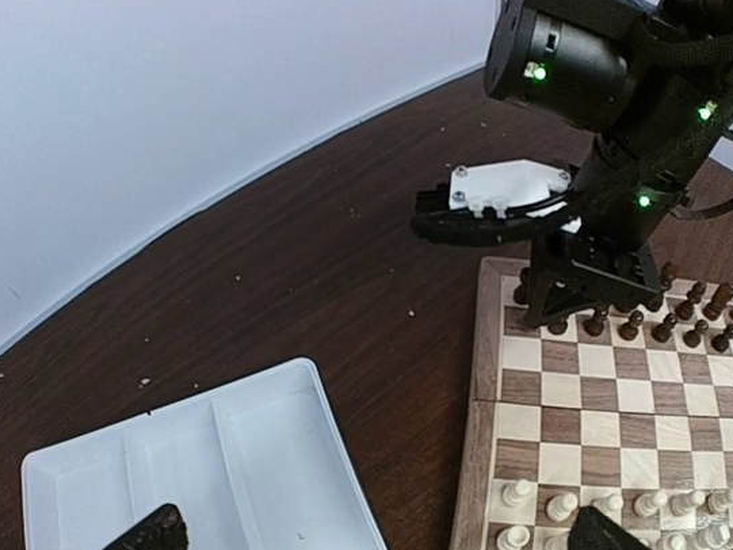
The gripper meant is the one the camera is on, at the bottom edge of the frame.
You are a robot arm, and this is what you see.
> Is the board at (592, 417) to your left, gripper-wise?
no
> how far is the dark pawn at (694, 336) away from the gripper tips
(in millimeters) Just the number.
347
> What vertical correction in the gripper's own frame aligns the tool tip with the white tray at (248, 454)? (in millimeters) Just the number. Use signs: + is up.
-155
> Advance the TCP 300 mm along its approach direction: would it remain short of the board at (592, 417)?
no
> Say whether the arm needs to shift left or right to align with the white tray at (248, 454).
left
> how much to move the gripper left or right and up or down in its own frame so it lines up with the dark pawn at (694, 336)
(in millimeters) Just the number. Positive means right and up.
(263, -70)
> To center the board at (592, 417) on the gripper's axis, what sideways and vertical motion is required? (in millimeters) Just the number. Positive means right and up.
(155, -113)
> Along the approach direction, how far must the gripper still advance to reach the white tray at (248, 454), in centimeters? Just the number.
18.7
